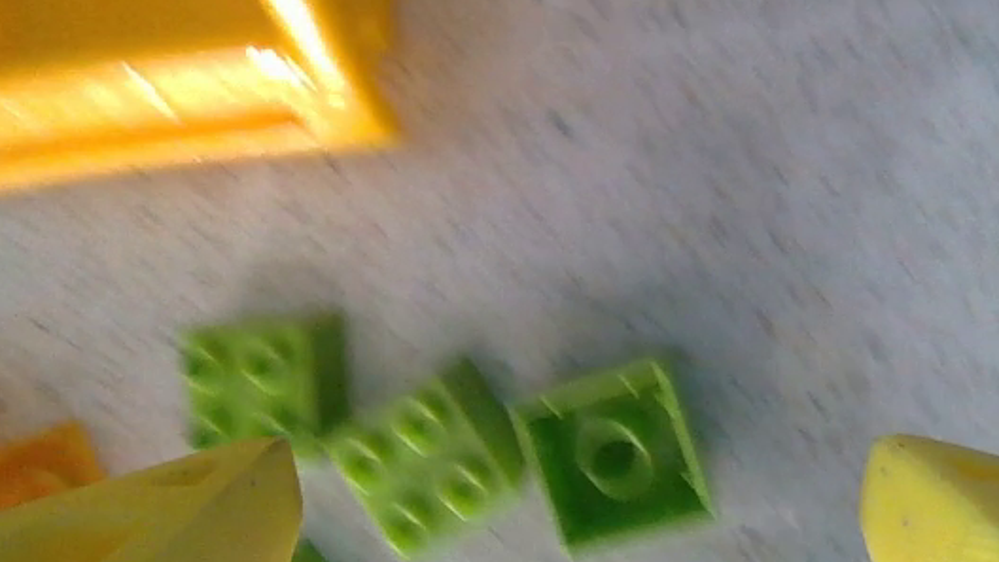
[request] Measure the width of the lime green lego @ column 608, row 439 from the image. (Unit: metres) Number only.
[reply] 0.031
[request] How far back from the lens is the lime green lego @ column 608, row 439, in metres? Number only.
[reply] 0.146
